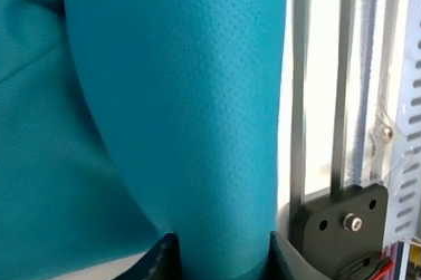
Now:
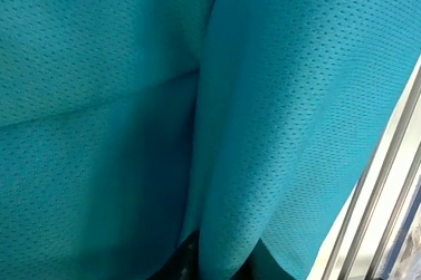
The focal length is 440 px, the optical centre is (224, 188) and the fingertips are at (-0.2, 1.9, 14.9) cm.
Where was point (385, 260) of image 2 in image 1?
[352, 164]
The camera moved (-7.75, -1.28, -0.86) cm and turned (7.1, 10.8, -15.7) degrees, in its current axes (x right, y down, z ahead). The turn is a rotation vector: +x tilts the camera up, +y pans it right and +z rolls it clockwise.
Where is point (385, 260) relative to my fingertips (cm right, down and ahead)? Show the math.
Same point in image 1: (352, 164)
Lens distortion: small
With the camera's turn undone = (352, 164) rotated by (-7.1, -10.8, 15.7) degrees = (261, 241)
Shift in x = 261 - 385 = -124 px
Pixels from centre = 261 - 224 = 37 px
Depth = (focal length * move right - pixels from centre * move ahead) / shift = (440 * (-7.75) - 37 * (-0.86)) / (-124) = (-3410 - (-31.82)) / (-124) = -3378.18 / (-124) = 27.2 cm
Right of the camera = (x - centre x) * depth / focal length = (385 - 224) * 27.2 / 440 = 10.0 cm
Down from the camera = (y - centre y) * depth / focal length = (260 - 188) * 27.2 / 440 = 4.5 cm
Offset = (right, down, depth) - fingertips = (10.0, 4.5, 27.2) - (-0.2, 1.9, 14.9) = (10.2, 2.6, 12.3) cm
Is that point where the fingertips would close? no
